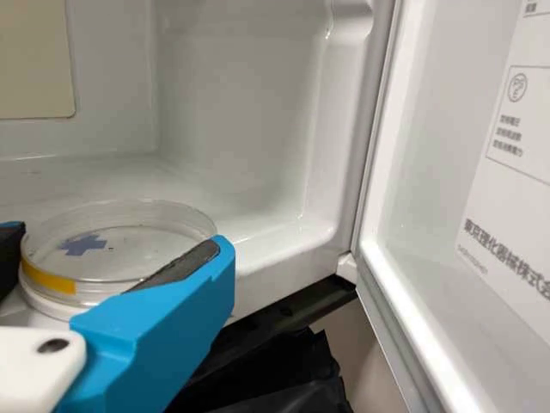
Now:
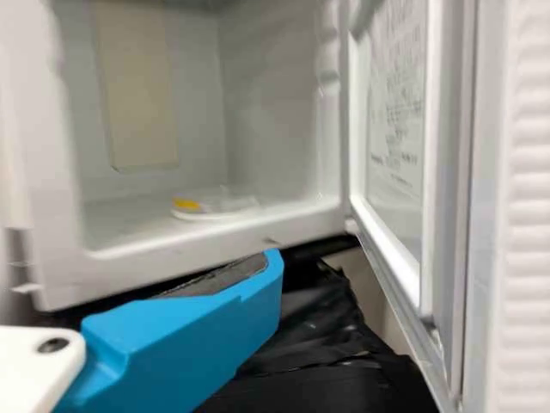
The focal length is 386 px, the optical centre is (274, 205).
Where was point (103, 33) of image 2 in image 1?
out of view
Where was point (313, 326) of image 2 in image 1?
out of view
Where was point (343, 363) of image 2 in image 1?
out of view
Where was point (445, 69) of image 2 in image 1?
out of view
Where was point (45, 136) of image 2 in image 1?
out of view
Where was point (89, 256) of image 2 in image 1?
out of view
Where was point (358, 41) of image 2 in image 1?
out of view
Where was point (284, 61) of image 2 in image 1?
out of view
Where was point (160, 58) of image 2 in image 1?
out of view
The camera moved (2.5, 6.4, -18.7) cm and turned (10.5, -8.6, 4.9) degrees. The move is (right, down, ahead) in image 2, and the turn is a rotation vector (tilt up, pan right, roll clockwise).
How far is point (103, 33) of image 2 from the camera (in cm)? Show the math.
Same point in image 1: out of view, so can't triangulate
Depth ≈ 53.4 cm
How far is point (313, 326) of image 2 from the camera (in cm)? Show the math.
Same point in image 1: out of view, so can't triangulate
Depth ≈ 35.0 cm
